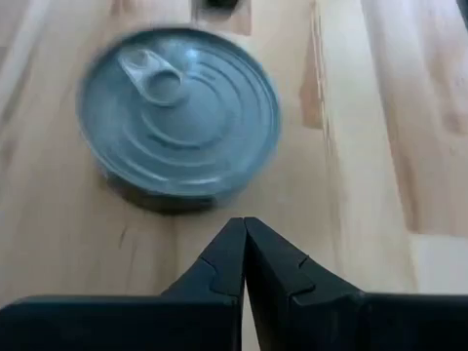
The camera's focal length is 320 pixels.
I'm curious how wide the silvery-lidded tin is. (Unit: m) Answer: 0.085 meters
What's the z-distance of the silvery-lidded tin from the camera in m? Answer: 0.136 meters
